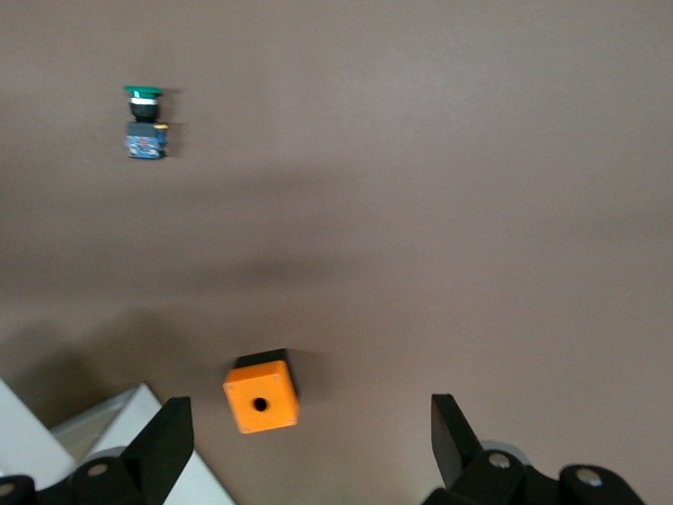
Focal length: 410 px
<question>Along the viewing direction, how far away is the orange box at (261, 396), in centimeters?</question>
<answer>50.9 centimeters.</answer>
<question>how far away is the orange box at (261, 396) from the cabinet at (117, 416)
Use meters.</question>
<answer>0.184 meters.</answer>
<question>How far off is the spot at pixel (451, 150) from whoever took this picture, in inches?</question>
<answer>18.9 inches.</answer>
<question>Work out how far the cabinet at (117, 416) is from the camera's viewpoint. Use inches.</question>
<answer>20.0 inches.</answer>
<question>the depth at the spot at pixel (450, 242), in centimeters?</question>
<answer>51.3 centimeters.</answer>
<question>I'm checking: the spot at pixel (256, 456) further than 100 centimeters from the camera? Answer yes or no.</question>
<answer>No.</answer>
